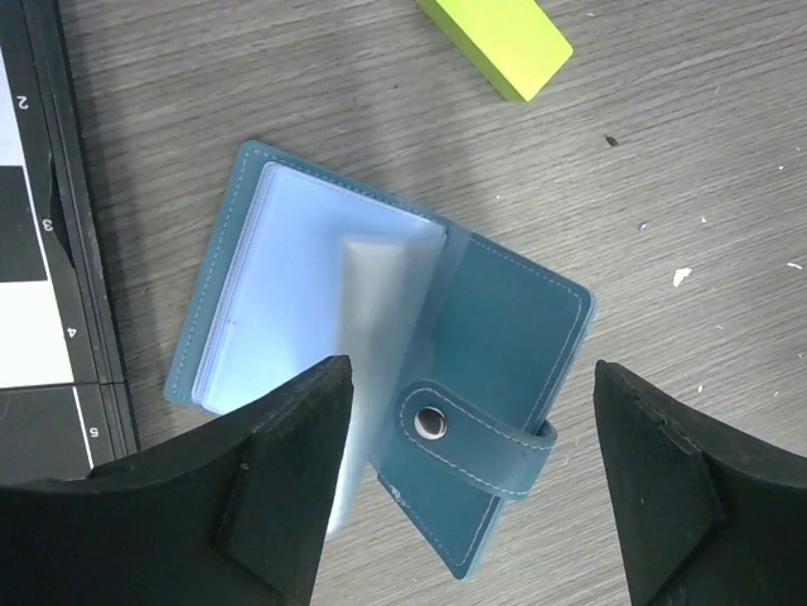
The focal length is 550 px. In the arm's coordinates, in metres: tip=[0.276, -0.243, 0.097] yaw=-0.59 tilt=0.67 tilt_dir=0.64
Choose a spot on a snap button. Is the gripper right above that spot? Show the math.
Snap button: pixel (430, 422)
Spot straight below the gripper: (434, 321)
Error right in the image ≈ -0.009 m
Error up in the image ≈ -0.017 m
Image right, in the arm's axes = (cos(yaw), sin(yaw)) = (cos(-0.59), sin(-0.59)) = (0.831, -0.556)
Image up, in the arm's axes = (-sin(yaw), cos(yaw)) = (0.556, 0.831)
Move = error right × image right + error up × image up = -0.009 × (0.831, -0.556) + (-0.017) × (0.556, 0.831) = (-0.017, -0.009) m
Target = tip + move = (0.276, -0.243) + (-0.017, -0.009) = (0.259, -0.252) m
Length of the move = √((-0.017)² + (-0.009)²) = 0.019 m
Lined up (within 0.02 m)? 0.019 < 0.02, so yes
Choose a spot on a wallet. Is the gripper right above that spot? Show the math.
Wallet: pixel (341, 272)
Spot straight below the gripper: (434, 321)
Error right in the image ≈ -0.031 m
Error up in the image ≈ 0.018 m
Image right, in the arm's axes = (cos(yaw), sin(yaw)) = (cos(-0.59), sin(-0.59)) = (0.831, -0.556)
Image up, in the arm's axes = (-sin(yaw), cos(yaw)) = (0.556, 0.831)
Move = error right × image right + error up × image up = -0.031 × (0.831, -0.556) + 0.018 × (0.556, 0.831) = (-0.016, 0.032) m
Target = tip + move = (0.276, -0.243) + (-0.016, 0.032) = (0.260, -0.211) m
Length of the move = √((-0.016)² + 0.032²) = 0.036 m
Lined up (within 0.02 m)? 0.036 ≥ 0.02, so no
